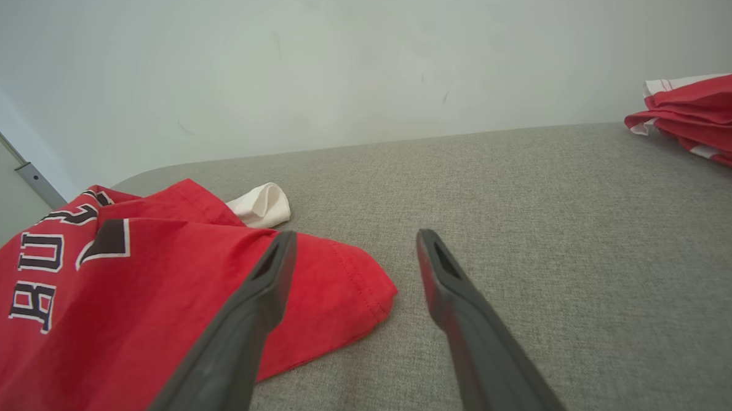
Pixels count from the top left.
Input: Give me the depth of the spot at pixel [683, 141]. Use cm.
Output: 21.4 cm.
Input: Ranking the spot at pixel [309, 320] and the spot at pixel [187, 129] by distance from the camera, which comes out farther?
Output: The spot at pixel [187, 129].
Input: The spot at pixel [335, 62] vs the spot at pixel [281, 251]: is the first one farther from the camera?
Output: Yes.
